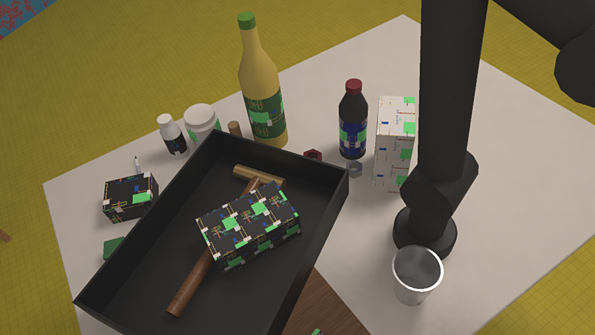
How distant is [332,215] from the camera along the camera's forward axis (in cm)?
70.9

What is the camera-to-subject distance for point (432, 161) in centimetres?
51.9

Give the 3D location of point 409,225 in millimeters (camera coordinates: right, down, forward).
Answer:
(188, 98, 669)

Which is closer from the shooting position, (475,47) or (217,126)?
(475,47)

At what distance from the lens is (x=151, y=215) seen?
71.8cm

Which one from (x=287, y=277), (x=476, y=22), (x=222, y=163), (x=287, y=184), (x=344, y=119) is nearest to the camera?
(x=476, y=22)

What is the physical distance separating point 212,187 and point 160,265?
18.4 centimetres

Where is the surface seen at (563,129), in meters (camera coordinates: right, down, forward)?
(0.559, -0.080, 0.837)

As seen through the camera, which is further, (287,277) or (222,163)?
(222,163)

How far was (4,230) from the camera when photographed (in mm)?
1748

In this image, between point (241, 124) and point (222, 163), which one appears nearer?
point (222, 163)

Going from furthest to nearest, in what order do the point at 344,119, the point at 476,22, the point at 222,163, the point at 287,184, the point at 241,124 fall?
the point at 241,124 > the point at 222,163 > the point at 287,184 > the point at 344,119 > the point at 476,22

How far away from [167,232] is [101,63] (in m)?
2.146

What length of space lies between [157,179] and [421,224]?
0.548 metres

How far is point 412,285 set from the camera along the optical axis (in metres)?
0.653

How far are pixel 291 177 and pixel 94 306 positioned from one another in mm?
415

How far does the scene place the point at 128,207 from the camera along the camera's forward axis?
764 millimetres

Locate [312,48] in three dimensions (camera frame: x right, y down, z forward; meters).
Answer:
(0.090, -0.712, 2.390)

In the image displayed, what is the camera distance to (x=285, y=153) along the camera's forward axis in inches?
30.32

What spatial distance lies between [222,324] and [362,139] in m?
0.429

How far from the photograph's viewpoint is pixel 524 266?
25.96 inches

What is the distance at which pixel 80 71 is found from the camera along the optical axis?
247.1cm

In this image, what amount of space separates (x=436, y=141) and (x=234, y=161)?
48.2cm
